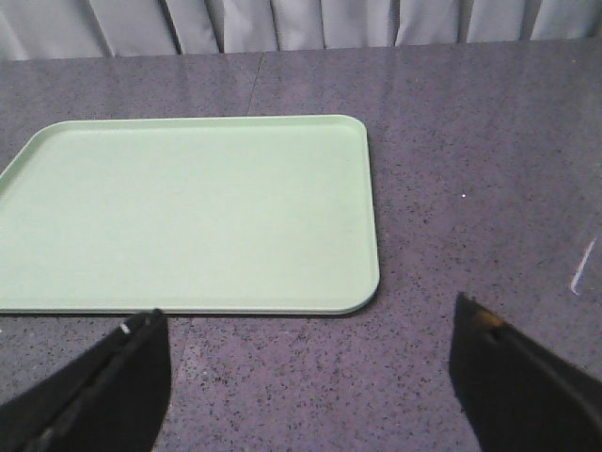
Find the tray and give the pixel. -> (x=187, y=207)
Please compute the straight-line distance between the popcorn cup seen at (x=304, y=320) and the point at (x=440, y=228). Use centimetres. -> Not in the image
